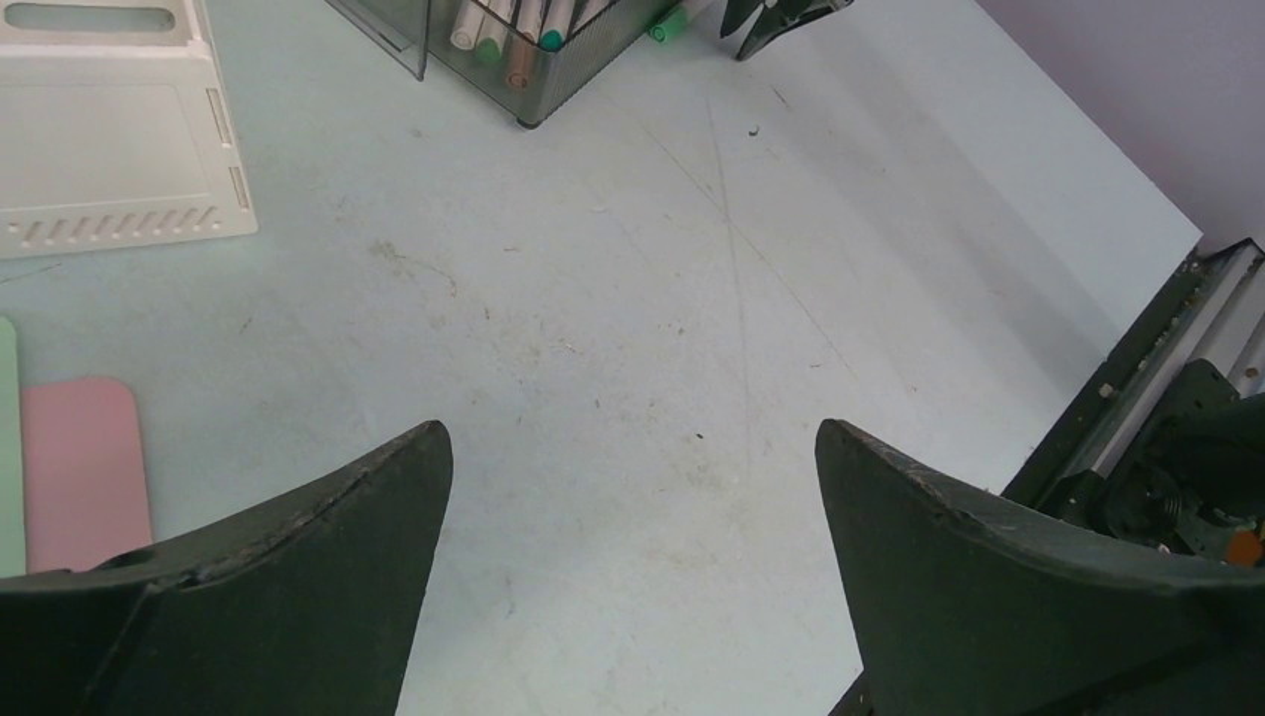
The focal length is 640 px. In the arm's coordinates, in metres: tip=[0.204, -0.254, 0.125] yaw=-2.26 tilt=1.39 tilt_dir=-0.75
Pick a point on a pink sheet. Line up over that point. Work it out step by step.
Pink sheet: pixel (82, 470)
Spot straight below the gripper: (528, 544)
Offset right in the picture ≈ -0.149 m
Offset up in the picture ≈ 0.011 m
Picture right, in the arm's axes = (cos(yaw), sin(yaw)) = (cos(-2.26), sin(-2.26)) = (-0.636, -0.772)
Picture up, in the arm's axes = (-sin(yaw), cos(yaw)) = (0.772, -0.636)
Move = offset right × picture right + offset up × picture up = -0.149 × (-0.636, -0.772) + 0.011 × (0.772, -0.636) = (0.103, 0.108) m
Goal = tip + move = (0.204, -0.254) + (0.103, 0.108) = (0.307, -0.146) m
Distance to move = √(0.103² + 0.108²) = 0.149 m
Lined up to begin with (within 0.02 m)? 0.149 ≥ 0.02, so no
